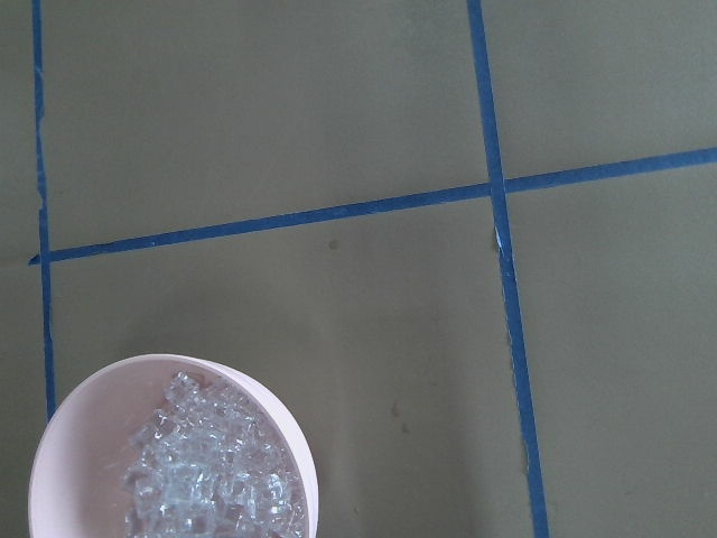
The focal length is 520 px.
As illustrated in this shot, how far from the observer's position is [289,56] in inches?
16.99

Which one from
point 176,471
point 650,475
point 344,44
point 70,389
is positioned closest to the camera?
point 650,475

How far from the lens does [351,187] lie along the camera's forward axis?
412 mm

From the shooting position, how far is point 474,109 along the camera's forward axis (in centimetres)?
39.4

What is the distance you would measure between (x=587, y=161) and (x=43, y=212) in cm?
47.1

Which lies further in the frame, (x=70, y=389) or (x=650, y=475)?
(x=70, y=389)

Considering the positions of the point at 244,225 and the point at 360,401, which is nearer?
the point at 360,401

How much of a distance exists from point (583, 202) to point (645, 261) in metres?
0.059

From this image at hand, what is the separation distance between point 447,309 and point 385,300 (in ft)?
0.156

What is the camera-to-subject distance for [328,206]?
1.364 feet

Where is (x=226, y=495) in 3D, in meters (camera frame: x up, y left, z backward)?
(-0.162, 0.094, -0.366)

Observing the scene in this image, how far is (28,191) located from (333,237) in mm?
303

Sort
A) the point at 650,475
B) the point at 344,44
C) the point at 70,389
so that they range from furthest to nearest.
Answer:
the point at 70,389 → the point at 344,44 → the point at 650,475

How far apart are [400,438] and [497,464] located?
72 millimetres

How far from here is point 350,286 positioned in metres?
0.407

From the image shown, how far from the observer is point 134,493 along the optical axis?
0.390 m

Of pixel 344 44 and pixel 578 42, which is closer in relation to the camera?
pixel 578 42

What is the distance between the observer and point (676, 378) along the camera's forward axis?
0.351 meters

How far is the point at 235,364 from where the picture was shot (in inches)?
16.75

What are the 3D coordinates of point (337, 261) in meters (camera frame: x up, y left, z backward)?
(0.004, 0.018, -0.411)

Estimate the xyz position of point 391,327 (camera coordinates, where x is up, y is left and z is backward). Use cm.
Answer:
(-4.6, -2.4, -39.8)

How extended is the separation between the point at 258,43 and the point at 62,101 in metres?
0.200

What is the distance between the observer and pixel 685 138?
0.359 meters
